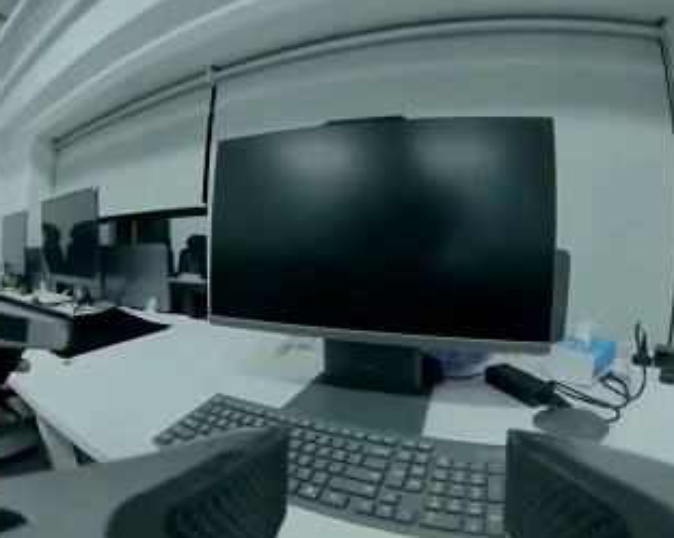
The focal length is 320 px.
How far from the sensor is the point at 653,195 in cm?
71.1

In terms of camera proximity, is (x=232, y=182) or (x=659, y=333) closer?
(x=232, y=182)

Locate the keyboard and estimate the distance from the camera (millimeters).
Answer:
(366, 469), 317 millimeters

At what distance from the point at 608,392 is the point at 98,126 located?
2688 millimetres

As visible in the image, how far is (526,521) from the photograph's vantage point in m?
0.068

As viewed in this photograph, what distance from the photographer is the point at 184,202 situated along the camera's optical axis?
58.65 inches

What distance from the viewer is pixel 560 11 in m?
0.739

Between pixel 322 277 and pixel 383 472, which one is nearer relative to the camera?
pixel 383 472

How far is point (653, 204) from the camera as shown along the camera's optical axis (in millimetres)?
713

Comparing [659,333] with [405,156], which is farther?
[659,333]

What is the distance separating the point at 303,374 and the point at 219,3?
1447mm

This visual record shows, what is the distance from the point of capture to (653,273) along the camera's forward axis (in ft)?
2.384

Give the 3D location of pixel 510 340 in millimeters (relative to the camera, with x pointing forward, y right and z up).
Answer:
(387, 227, -96)

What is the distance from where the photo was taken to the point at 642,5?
0.573 m

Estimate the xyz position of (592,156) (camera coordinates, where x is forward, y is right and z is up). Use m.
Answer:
(0.786, 0.771, 0.353)

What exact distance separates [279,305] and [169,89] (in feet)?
5.065

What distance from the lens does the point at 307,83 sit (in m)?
1.179

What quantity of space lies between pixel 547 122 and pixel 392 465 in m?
0.476
